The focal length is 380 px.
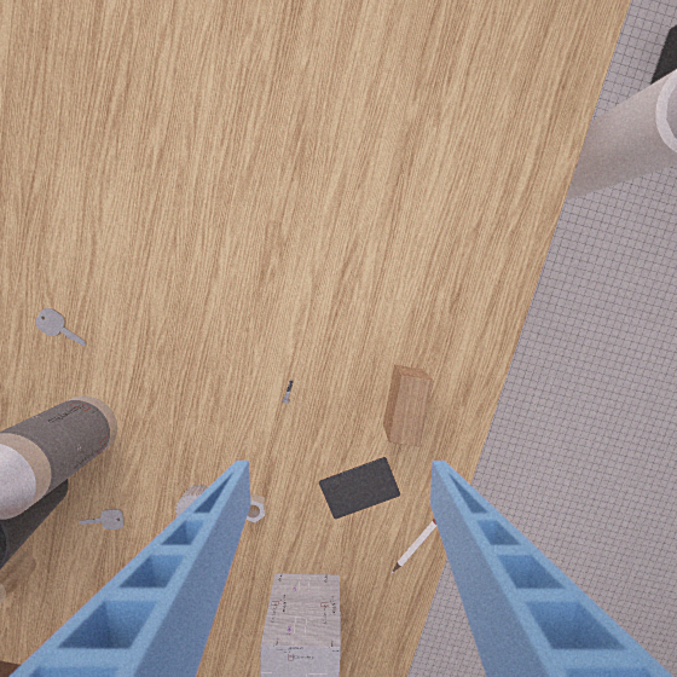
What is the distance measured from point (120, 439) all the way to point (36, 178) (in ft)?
0.961

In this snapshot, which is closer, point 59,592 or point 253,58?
point 253,58

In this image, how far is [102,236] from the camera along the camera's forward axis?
40.6 centimetres

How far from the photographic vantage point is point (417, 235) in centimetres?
40.9

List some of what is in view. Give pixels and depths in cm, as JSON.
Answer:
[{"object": "key", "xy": [56, 325], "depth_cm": 41.7}, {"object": "pencil", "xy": [415, 545], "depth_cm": 46.1}, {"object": "nut", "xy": [259, 513], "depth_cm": 44.9}, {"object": "bolt", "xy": [288, 392], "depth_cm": 42.8}, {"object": "box", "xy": [302, 626], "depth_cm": 40.1}, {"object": "bottle", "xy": [51, 450], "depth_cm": 34.1}]

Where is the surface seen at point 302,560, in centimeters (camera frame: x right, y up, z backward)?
(-4.4, -27.3, -47.0)

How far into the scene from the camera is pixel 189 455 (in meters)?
0.446

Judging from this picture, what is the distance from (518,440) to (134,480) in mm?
1018

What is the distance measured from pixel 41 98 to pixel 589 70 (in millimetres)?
552

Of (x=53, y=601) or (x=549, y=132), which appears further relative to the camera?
(x=53, y=601)

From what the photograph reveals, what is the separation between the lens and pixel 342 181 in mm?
400

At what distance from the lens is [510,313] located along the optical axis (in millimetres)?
424

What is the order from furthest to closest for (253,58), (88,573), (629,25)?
(629,25), (88,573), (253,58)

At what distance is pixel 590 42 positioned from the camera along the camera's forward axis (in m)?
0.381

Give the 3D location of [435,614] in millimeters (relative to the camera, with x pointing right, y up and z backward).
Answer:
(306, -869, -1202)

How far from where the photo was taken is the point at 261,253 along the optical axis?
41.1 cm

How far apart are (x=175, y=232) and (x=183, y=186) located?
0.048 m

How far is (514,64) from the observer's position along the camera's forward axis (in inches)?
15.11
